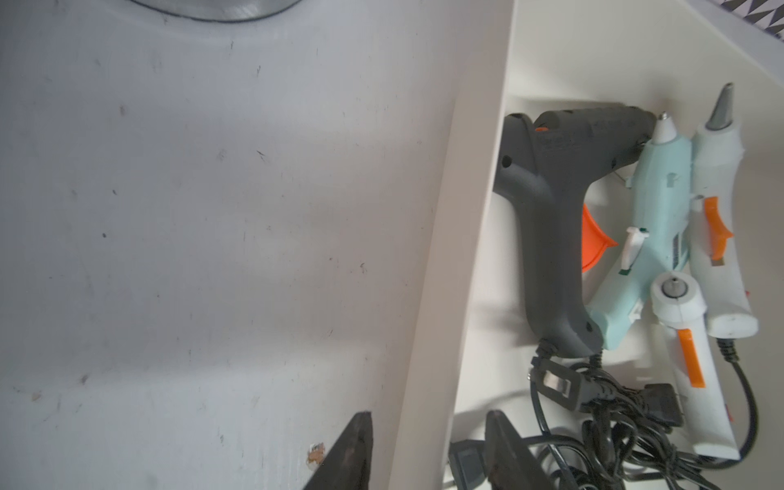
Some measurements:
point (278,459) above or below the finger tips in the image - below
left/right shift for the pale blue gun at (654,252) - 0.166 meters to the right
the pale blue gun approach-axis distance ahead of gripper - 0.099 meters
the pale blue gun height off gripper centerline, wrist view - 0.006 meters up
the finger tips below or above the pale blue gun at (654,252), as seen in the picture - below
